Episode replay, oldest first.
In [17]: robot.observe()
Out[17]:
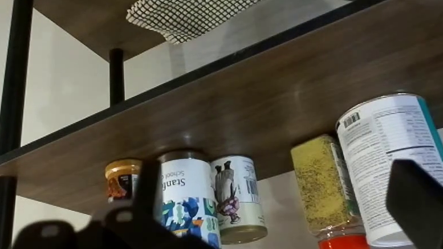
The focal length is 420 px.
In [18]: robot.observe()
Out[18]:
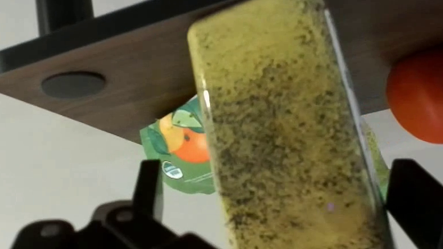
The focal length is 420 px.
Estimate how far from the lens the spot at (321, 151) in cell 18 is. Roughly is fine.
Around 0.15 m
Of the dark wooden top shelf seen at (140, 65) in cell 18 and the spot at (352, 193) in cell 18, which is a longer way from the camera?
The dark wooden top shelf seen at (140, 65) in cell 18
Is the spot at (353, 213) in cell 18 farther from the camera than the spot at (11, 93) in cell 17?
No
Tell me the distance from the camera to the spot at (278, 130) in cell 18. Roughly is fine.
Around 0.16 m
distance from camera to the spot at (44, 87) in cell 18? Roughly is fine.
Around 0.21 m
